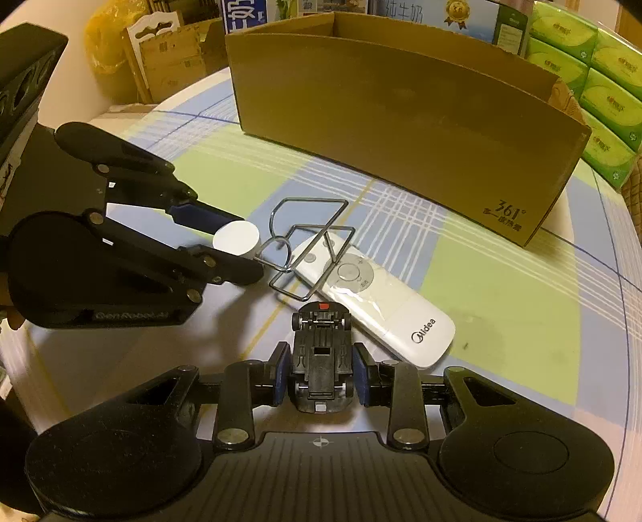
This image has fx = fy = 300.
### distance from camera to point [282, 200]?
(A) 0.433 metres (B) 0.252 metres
B

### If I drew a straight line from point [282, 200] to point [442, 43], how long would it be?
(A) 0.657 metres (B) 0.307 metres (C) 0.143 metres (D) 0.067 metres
B

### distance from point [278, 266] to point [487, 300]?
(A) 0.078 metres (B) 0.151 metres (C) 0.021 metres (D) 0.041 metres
B

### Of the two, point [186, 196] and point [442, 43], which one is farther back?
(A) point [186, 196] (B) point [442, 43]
B

